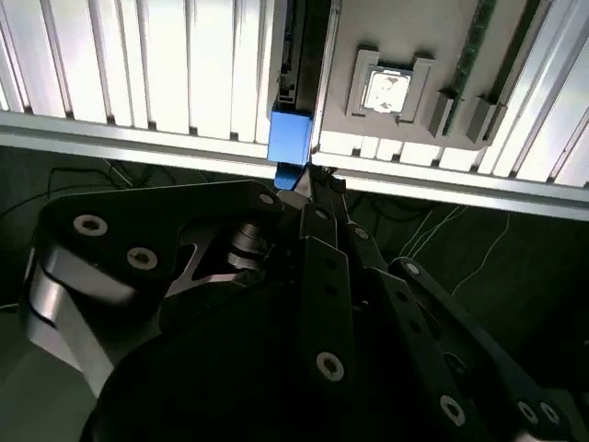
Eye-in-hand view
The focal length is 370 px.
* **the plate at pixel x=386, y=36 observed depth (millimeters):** 293
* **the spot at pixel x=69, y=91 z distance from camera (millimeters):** 336
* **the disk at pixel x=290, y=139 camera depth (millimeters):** 185
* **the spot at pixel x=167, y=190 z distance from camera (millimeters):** 95
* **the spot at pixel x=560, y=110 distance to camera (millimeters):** 326
